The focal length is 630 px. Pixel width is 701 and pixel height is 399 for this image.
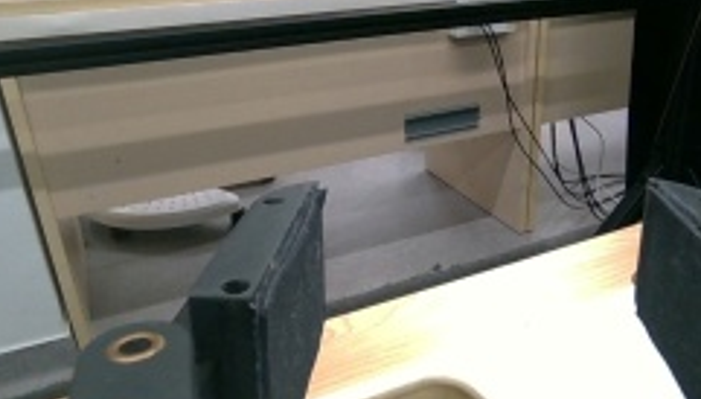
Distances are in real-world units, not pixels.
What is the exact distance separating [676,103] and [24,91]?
4.431ft

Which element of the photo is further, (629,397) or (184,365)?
(629,397)

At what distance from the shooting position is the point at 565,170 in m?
1.868

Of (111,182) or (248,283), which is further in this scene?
(111,182)

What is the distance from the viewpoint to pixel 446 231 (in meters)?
1.855

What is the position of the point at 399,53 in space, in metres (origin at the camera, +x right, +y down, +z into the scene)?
(0.118, -0.337, 1.458)

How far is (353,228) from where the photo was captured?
191.1 centimetres

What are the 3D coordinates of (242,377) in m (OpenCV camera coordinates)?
(-0.012, 0.020, 0.074)

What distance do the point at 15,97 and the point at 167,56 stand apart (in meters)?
0.416

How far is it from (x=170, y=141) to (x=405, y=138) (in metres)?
0.550

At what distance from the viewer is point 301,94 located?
1.420 m

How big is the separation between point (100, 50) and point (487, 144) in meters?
1.206

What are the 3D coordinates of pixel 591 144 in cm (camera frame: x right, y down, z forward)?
(76.0, -17.3, 191.4)

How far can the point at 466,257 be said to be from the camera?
170.5 centimetres

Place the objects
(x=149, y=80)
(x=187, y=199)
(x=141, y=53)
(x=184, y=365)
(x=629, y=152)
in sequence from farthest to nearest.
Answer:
(x=187, y=199) > (x=629, y=152) > (x=149, y=80) > (x=141, y=53) > (x=184, y=365)

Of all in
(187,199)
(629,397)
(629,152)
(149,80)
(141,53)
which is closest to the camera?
(629,397)

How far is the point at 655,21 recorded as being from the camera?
1343mm

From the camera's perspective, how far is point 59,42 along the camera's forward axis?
93.6cm

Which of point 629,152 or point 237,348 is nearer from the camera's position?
point 237,348

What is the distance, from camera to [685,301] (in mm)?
87

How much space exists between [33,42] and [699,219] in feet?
3.346

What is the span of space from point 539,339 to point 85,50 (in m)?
0.787

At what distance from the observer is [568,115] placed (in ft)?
5.684
